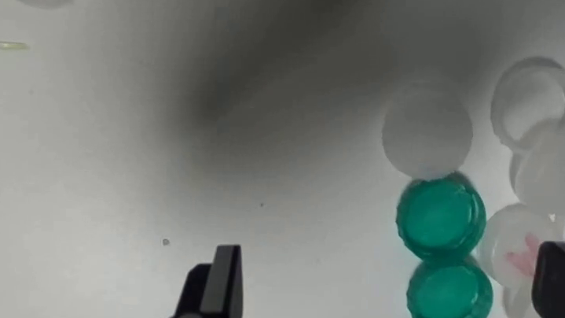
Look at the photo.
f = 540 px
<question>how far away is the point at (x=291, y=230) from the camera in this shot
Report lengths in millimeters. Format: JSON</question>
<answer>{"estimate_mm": 244}</answer>
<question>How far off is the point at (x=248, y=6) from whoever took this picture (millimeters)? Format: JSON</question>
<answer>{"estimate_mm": 225}</answer>
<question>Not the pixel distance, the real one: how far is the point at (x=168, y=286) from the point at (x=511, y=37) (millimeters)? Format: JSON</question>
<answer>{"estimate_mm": 191}</answer>
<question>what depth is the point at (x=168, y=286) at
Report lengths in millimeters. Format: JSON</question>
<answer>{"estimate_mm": 239}</answer>
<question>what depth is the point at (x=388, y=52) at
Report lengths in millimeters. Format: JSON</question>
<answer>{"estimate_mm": 238}</answer>
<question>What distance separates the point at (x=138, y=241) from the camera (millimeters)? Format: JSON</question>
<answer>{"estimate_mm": 234}</answer>
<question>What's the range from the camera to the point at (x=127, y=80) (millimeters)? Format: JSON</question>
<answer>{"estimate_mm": 222}</answer>
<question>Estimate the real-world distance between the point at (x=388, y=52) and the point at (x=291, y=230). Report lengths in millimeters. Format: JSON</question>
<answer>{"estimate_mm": 89}</answer>
